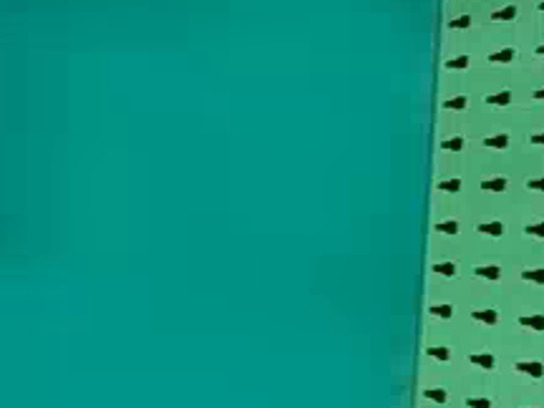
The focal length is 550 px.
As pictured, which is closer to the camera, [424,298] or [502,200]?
[502,200]

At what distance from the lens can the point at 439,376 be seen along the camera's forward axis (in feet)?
2.106

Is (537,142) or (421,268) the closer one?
(537,142)

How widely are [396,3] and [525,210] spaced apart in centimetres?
26.8

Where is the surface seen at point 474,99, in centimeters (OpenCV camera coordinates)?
(23.7, -12.2, 66.2)

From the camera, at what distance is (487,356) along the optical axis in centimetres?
62.5

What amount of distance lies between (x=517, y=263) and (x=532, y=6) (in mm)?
289

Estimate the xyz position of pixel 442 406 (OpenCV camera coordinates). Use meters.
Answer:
(0.199, 0.239, 0.635)

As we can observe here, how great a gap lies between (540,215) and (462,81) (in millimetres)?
184

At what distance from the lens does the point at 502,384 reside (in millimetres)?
600

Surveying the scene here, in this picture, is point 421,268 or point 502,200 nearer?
point 502,200

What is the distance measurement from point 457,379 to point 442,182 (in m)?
0.233

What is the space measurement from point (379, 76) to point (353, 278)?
218 millimetres

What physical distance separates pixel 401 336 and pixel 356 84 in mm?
296

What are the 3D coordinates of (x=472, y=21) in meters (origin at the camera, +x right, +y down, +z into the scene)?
(0.238, -0.217, 0.676)

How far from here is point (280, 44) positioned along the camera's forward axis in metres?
0.512

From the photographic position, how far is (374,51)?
0.591m

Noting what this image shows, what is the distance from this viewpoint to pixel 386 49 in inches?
23.97

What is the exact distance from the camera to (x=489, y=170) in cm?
64.1

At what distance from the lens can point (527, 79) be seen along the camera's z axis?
0.630m

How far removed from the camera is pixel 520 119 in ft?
2.064
